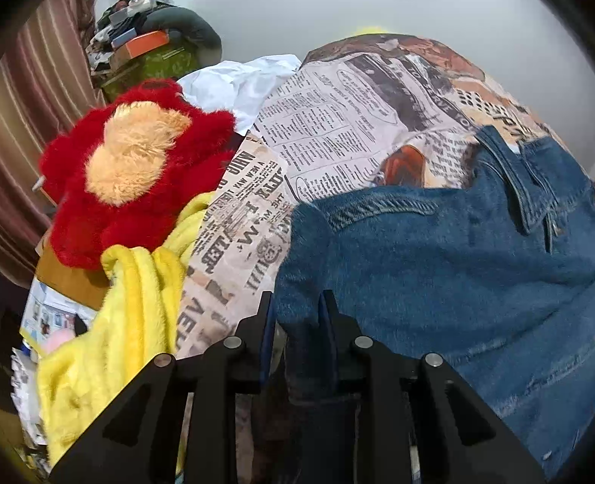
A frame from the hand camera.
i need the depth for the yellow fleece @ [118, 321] 4.6 inches
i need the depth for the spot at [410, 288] 4.7 inches
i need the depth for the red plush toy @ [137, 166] 7.6 inches
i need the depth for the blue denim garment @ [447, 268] 4.7 inches
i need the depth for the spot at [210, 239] 6.3 inches
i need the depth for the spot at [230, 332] 5.1 inches
